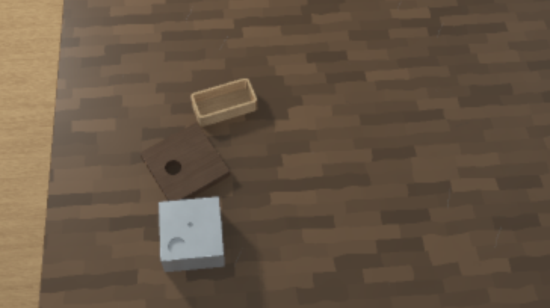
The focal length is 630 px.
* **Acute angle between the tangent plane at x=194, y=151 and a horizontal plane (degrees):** 0°
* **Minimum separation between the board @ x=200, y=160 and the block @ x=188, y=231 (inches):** 0.4 inches
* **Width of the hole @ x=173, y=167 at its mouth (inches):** 1.0 inches
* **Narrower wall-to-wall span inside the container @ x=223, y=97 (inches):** 1.6 inches
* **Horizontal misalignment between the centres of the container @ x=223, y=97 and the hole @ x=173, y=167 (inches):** 5.6 inches
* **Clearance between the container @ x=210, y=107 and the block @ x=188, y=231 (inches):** 5.8 inches
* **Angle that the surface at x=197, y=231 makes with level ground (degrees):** 2°
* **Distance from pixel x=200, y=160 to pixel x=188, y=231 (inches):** 5.2 inches
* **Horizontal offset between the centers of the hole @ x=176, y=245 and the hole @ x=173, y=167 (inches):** 5.4 inches
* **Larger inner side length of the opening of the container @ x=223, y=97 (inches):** 3.6 inches
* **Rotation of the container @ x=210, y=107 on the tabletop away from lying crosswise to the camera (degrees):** 21°
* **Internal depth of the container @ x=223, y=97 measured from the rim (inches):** 1.0 inches
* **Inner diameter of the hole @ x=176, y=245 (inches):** 1.0 inches
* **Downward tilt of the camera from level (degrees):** 63°
